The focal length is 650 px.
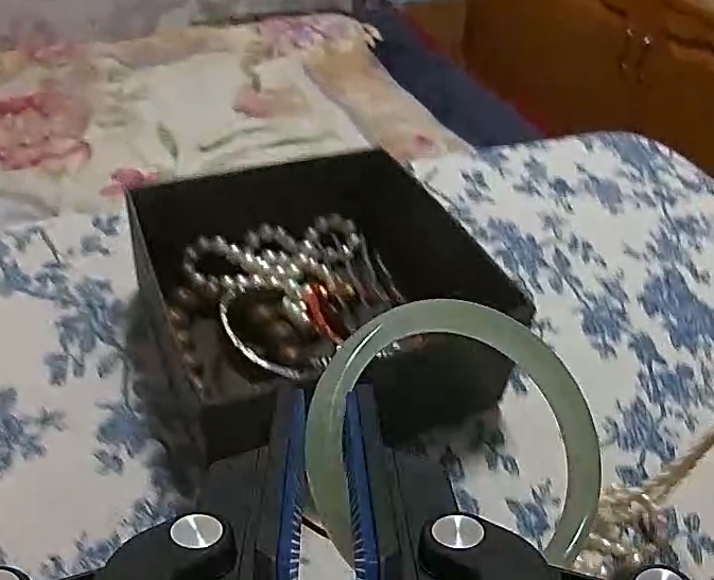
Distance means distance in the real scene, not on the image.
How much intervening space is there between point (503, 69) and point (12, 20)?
151.7cm

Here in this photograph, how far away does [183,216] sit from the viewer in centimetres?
28.8

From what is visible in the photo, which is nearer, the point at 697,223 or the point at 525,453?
the point at 525,453

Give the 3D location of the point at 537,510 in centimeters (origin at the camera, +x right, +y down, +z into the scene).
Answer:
(6.9, 8.5, 23.4)

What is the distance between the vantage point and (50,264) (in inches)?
12.19

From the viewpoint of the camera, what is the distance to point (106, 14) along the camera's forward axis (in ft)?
5.994

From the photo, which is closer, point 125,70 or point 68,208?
point 68,208

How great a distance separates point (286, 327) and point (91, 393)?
88 mm

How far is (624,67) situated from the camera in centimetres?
144.9

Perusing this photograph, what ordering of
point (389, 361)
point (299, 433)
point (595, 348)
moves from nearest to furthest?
point (299, 433) < point (389, 361) < point (595, 348)

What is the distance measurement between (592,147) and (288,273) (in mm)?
290

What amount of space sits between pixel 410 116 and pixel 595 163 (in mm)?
697

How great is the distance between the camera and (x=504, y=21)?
1763mm

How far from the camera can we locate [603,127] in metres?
1.569

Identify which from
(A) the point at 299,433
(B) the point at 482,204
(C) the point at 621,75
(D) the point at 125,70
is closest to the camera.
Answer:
(A) the point at 299,433

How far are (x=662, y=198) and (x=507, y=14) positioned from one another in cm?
151.9

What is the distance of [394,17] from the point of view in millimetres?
1479

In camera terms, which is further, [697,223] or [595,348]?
[697,223]

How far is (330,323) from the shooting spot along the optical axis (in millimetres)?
282

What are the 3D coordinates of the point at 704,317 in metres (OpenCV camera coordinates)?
(0.196, 0.018, 0.331)

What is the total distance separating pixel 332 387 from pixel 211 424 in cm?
7.7

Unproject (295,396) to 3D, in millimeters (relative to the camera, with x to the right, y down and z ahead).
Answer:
(-11, 20, 120)

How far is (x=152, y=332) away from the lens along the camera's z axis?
28.3 centimetres
